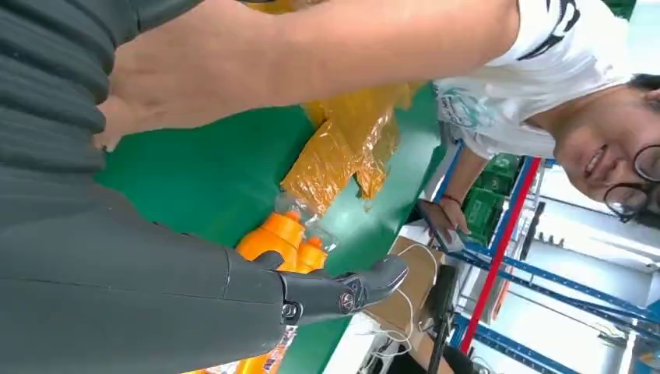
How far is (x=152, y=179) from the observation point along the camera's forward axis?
304 mm

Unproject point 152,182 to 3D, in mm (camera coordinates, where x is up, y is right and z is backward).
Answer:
(6, -163, -305)

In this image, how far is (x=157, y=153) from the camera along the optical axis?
0.301 m

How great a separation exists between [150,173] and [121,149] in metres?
0.033

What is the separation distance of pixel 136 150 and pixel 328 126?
10.17 inches

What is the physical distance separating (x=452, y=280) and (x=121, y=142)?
739 millimetres

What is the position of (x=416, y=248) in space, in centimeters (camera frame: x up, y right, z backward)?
(-14.9, 21.5, -84.0)

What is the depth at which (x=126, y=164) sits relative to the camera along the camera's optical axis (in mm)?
282

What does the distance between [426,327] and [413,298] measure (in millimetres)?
124

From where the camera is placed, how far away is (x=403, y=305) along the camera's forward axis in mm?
771

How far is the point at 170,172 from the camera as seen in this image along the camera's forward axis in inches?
12.44

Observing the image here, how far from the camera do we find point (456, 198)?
1.041 meters

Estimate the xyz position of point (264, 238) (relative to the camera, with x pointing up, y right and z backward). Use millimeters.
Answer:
(-58, -78, -396)

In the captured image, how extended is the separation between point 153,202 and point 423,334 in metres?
0.763

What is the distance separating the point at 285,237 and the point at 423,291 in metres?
0.496

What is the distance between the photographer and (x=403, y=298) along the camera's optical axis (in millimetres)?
776

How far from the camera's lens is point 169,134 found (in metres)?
0.305

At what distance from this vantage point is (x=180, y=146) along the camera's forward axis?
0.317 m
